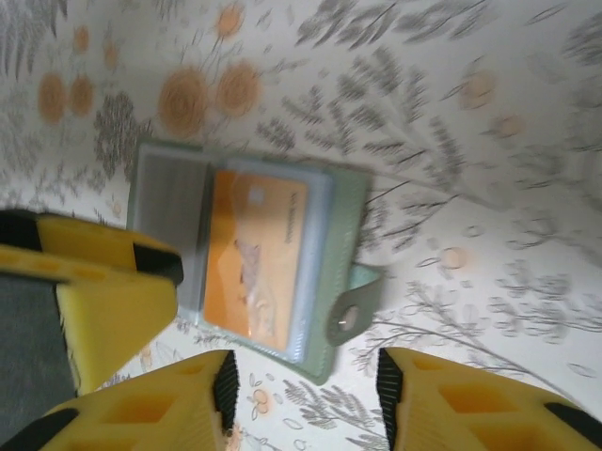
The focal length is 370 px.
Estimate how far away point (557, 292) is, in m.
0.134
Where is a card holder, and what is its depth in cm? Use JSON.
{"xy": [208, 201], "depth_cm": 20.4}
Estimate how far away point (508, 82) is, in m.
0.137
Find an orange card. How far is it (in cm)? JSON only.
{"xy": [258, 213], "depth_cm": 18.9}
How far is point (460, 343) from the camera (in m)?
0.152
